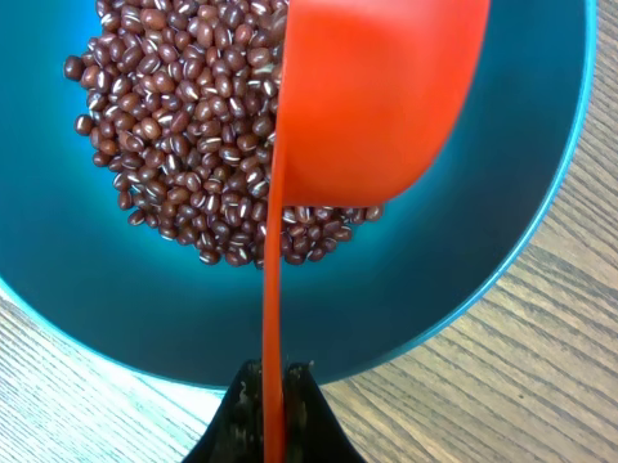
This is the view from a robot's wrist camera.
Q: Let me know how far beyond the surface at 161,335 the surface at 74,63 sits along the viewing direction. Use m.
A: 0.022 meters.
Q: Next, the distance between the surface at 310,108 and the surface at 197,398. Use m.
A: 0.177 meters.
Q: Hey, which is nearer the camera, the surface at 310,108 or the surface at 68,391?
A: The surface at 310,108.
Q: the depth at the surface at 197,398? Use m.
A: 0.213 meters.
Q: Tell me how far into the scene the surface at 175,272 sits, measured from the camera. Use m.
A: 0.152 meters.
Q: How far does the camera sit from the surface at 455,432? Use m.
A: 0.214 meters.
Q: Please estimate how far the surface at 161,335 lies from the surface at 68,391. Use m.
A: 0.137 meters.
